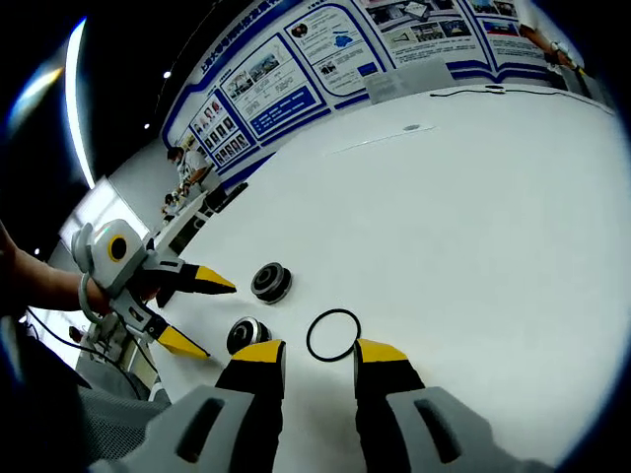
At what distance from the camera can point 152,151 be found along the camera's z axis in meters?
3.12

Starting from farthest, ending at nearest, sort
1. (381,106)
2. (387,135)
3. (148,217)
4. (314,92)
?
1. (148,217)
2. (314,92)
3. (381,106)
4. (387,135)

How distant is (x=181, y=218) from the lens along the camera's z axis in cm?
172.3

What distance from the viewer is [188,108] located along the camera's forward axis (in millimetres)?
2459

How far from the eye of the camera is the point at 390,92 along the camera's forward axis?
75.1 centimetres

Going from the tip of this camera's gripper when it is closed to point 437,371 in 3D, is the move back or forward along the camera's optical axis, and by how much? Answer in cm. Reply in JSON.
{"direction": "back", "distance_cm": 3.6}

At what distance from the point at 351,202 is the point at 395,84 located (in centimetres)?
87.1

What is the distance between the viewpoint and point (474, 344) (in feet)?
0.28

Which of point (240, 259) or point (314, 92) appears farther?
point (314, 92)

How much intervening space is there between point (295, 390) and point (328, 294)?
0.09 m

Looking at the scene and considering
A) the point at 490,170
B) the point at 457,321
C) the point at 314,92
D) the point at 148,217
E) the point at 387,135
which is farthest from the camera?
the point at 148,217

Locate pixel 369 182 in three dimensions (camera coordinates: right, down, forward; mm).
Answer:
(71, -86, 283)

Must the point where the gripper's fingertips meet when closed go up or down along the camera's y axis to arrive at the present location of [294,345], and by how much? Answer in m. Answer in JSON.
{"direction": "down", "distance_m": 0.021}

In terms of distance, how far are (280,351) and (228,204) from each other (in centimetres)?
68.4

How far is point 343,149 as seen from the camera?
463mm

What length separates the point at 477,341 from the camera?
0.285 feet

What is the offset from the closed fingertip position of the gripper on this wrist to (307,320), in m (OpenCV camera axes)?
(-0.014, 0.003, 0.042)

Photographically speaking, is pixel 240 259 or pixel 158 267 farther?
pixel 240 259

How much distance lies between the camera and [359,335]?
0.441 ft

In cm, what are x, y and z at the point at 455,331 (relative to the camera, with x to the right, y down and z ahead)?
(8.3, 5.4, 10.0)

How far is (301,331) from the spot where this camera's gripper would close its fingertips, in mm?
43

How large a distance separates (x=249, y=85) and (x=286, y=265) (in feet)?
9.06

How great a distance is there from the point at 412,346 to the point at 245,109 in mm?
3043

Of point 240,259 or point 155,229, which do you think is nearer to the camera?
point 240,259

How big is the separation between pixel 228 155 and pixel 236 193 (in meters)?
2.95

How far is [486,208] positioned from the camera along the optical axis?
0.478 ft

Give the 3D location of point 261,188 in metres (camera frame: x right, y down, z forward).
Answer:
(-0.165, -0.156, 0.568)
